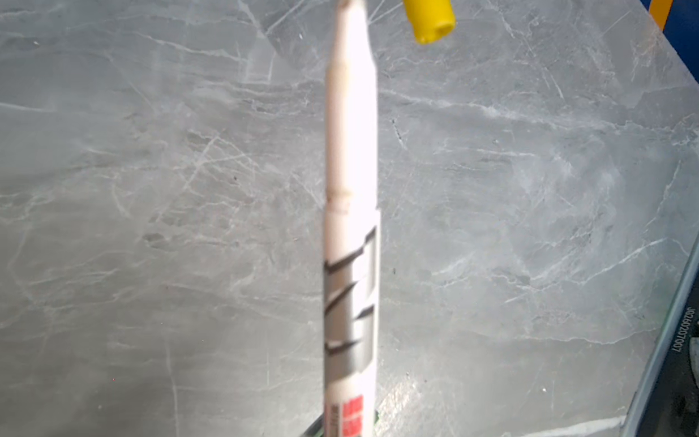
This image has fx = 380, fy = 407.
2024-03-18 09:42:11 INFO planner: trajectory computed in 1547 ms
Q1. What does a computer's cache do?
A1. It keeps frequently used data close at hand so it can be accessed faster.

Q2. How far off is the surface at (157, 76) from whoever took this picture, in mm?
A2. 193 millimetres

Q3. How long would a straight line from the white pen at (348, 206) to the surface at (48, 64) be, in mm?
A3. 185 millimetres

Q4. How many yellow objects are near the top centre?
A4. There is one.

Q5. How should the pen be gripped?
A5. Around the barrel, away from the tip.

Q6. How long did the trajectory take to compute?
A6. 1547 ms

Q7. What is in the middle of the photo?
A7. It is a white pen or marker with a pointed tip.

